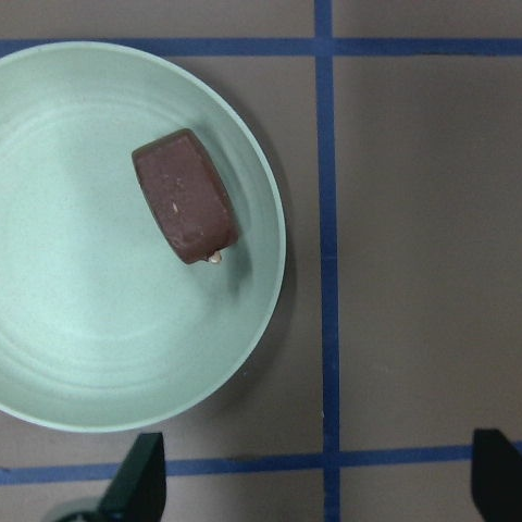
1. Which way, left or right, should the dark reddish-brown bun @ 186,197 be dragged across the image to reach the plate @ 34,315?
Left
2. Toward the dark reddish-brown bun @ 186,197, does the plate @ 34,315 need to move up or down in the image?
Up
